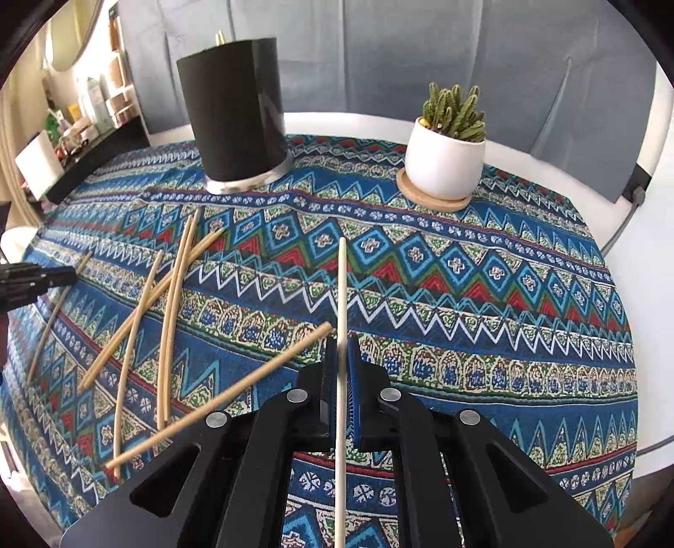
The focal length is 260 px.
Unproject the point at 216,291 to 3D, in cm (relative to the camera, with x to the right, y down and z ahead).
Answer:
(-9.0, 0.8, 18.0)

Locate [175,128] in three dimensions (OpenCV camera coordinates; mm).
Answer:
(-413, -389, 484)

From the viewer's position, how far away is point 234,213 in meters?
0.24

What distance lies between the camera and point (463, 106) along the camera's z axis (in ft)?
0.56

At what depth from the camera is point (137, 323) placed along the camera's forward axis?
159mm

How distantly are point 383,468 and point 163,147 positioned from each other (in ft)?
1.94

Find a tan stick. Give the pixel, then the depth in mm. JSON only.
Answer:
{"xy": [219, 401], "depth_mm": 132}

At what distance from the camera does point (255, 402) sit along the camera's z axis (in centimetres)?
13.3

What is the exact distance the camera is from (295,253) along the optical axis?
0.20 metres

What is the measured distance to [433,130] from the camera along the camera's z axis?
0.649 feet

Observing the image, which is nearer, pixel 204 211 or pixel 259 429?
pixel 259 429

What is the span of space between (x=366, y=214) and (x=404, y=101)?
27.3cm

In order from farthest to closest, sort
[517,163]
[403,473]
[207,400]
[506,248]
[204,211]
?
[517,163]
[204,211]
[506,248]
[207,400]
[403,473]

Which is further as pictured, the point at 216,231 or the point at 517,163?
the point at 517,163

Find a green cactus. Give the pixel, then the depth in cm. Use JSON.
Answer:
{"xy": [455, 116], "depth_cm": 17.9}

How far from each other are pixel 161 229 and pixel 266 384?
207 mm

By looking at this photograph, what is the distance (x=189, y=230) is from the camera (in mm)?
210

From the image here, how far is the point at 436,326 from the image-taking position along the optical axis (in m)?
0.16

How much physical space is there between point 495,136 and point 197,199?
0.46 metres
